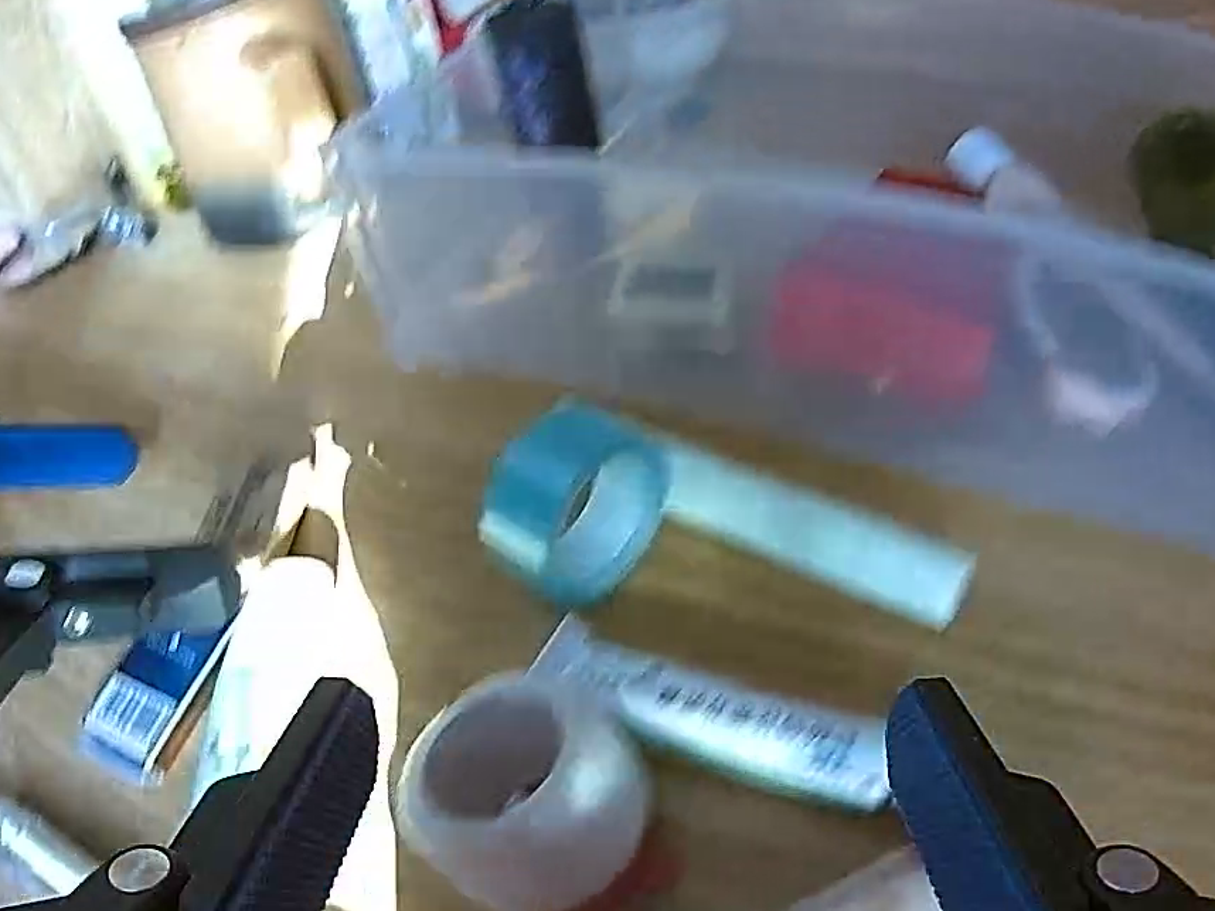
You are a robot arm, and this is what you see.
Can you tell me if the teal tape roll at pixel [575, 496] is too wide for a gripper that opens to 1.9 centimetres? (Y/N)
Y
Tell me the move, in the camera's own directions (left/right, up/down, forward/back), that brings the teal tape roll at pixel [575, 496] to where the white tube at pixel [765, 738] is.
Right by 3.4 centimetres, down by 4.2 centimetres, back by 2.4 centimetres
